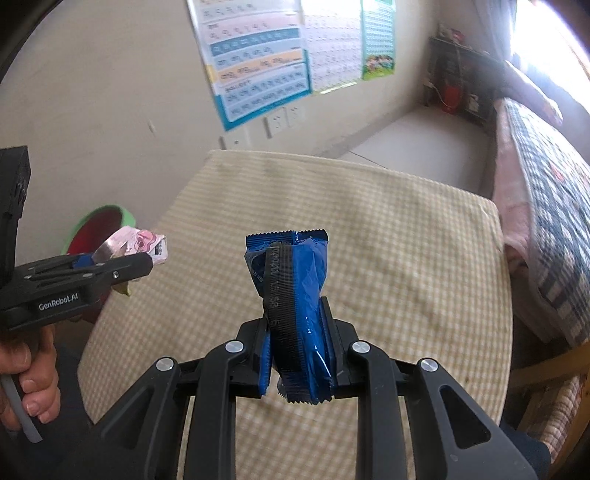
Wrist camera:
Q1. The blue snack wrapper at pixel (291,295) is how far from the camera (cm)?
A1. 9.6 cm or so.

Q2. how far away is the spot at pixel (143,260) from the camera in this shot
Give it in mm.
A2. 146 mm or so.

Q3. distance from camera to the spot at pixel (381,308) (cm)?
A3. 21.2 cm from the camera.

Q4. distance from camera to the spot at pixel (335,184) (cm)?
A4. Maybe 32.0 cm.

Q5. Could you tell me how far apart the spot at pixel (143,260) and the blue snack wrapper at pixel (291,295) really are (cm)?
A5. I get 12.6 cm.

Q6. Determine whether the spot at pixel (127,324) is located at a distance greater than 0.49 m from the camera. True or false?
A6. false

